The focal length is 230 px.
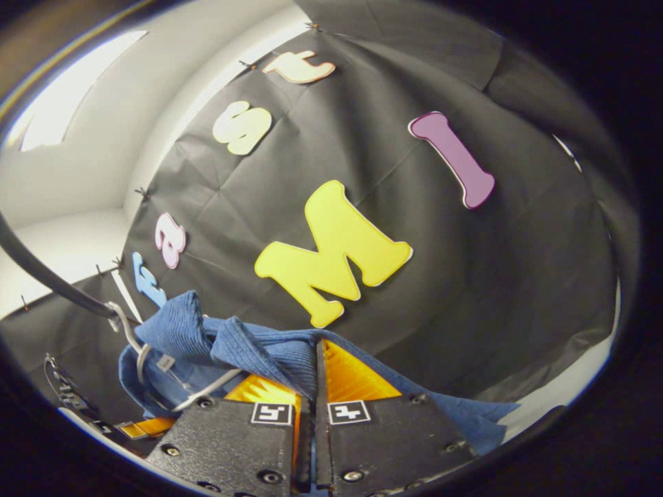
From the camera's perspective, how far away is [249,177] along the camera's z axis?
502 millimetres

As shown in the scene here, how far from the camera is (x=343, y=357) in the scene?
0.377 ft

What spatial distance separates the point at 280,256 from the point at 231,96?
593 mm

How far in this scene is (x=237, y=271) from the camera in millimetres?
543

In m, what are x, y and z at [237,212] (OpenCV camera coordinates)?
(-0.235, -0.104, 0.518)

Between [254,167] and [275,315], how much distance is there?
0.44 meters

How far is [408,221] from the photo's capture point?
1.493 ft

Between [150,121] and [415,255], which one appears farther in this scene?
[150,121]

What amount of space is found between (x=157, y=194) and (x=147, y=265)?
32.1cm

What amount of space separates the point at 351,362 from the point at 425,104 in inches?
24.38

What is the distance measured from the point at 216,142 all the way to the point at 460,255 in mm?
723

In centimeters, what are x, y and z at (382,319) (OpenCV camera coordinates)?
(12.6, 19.0, 49.6)

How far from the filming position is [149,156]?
73.1 cm

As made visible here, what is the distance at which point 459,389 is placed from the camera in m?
0.54

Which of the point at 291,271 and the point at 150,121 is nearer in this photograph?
the point at 291,271

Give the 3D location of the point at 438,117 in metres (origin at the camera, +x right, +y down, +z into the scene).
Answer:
(0.277, -0.369, 0.409)

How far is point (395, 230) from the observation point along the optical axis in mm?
461

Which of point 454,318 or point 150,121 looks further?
point 150,121

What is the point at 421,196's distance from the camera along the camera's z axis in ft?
1.46

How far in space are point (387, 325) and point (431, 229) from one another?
0.27 meters

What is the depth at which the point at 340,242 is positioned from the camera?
47.9 cm
